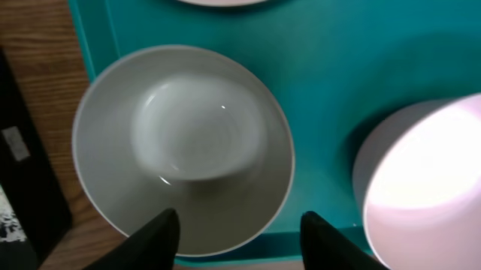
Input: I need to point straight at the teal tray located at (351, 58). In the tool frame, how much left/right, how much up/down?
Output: right: 73 millimeters / up: 47 millimeters
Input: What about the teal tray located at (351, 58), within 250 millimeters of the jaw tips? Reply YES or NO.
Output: YES
